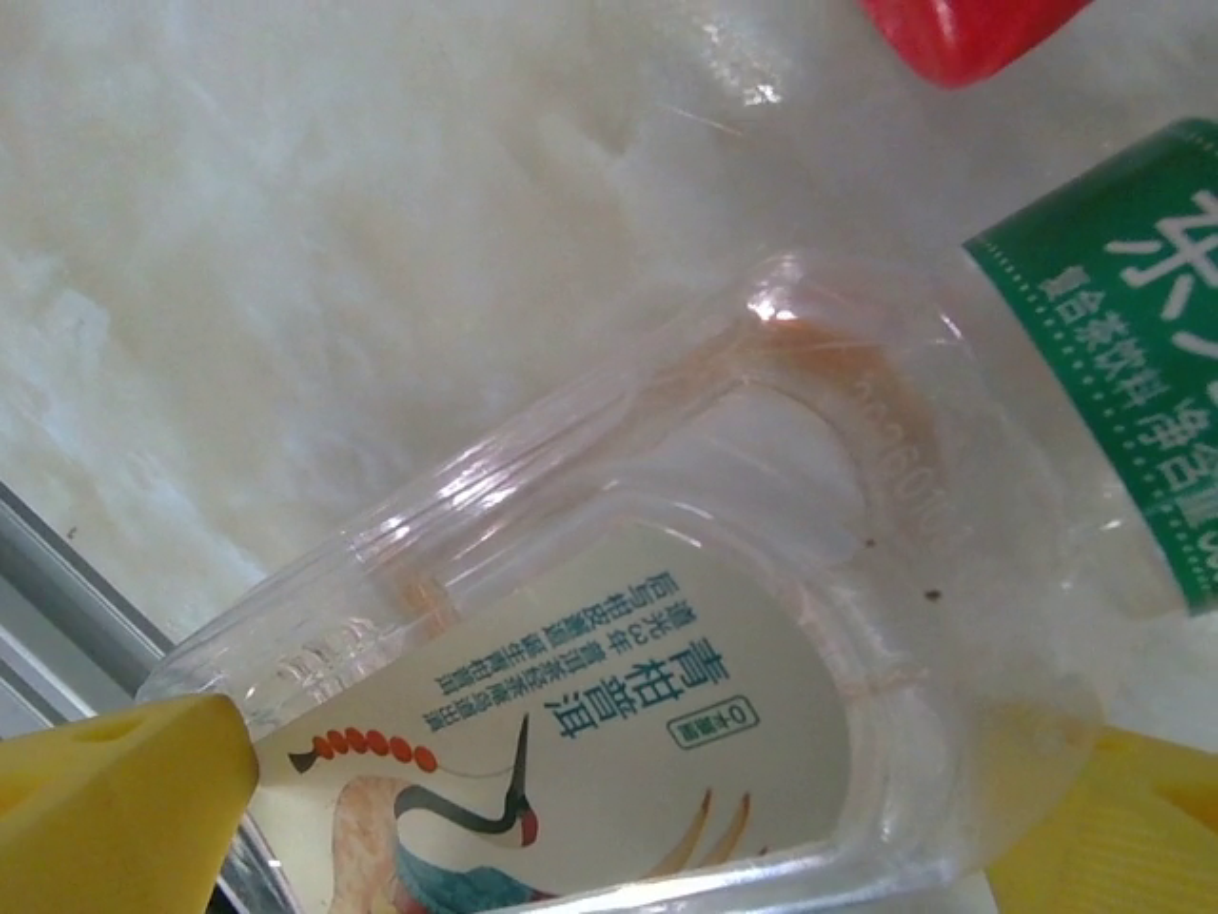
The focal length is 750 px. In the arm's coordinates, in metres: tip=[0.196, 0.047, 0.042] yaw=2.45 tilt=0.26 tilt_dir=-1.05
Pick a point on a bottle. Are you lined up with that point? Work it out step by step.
Bottle: at (628, 705)
Where the gripper would land: (602, 736)
Gap right in the picture ≈ 0.006 m
Gap up in the picture ≈ 0.016 m
Picture right, in the arm's axes = (cos(yaw), sin(yaw)) = (cos(2.45), sin(2.45)) = (-0.770, 0.638)
Picture up, in the arm's axes = (-sin(yaw), cos(yaw)) = (-0.638, -0.770)
Move = gap right · picture right + gap up · picture up = 0.006 · (-0.770, 0.638) + 0.016 · (-0.638, -0.770) = (-0.015, -0.008) m
Goal = tip + move = (0.196, 0.047) + (-0.015, -0.008) = (0.181, 0.039) m
Length of the move = √((-0.015)² + (-0.008)²) = 0.017 m
Lined up (within 0.02 m)? 0.017 < 0.02, so yes
